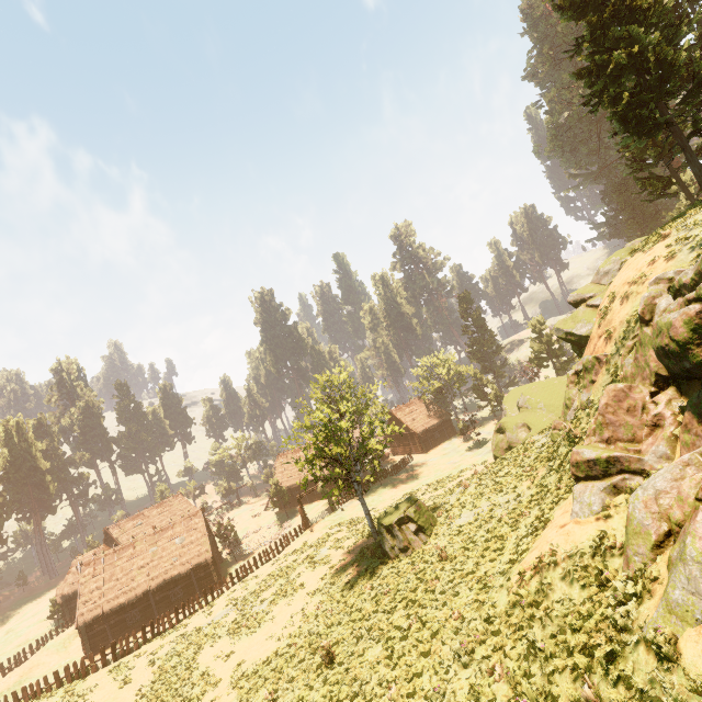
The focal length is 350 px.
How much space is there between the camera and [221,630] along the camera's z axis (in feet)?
79.8

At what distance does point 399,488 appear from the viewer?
130 feet

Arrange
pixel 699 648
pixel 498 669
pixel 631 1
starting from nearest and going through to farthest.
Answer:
pixel 699 648 → pixel 498 669 → pixel 631 1

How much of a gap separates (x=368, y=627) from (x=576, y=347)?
1900cm

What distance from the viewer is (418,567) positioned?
17938 millimetres

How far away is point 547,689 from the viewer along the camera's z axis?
788cm

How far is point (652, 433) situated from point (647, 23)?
19.2 m

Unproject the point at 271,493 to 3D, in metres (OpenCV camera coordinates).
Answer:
(-11.74, 20.97, 51.81)

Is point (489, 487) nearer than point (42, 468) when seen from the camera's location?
Yes

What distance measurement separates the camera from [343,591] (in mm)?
20984

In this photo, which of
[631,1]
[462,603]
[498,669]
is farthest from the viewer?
[631,1]

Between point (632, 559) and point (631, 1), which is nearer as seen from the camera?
point (632, 559)

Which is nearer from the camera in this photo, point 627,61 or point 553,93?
point 627,61

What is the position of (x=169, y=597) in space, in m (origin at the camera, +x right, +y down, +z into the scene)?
(-18.59, 25.21, 35.94)

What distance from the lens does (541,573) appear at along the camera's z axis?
34.3 feet

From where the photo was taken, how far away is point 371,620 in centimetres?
1600

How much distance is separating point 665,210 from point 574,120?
21.6 metres

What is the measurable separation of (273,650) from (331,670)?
7.03m

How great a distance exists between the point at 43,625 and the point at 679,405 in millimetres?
66676

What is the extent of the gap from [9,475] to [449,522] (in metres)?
80.2

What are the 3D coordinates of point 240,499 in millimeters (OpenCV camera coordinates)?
(-24595, 33160, 78312)

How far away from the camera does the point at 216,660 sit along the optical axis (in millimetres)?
21250

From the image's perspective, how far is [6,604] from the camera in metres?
55.9
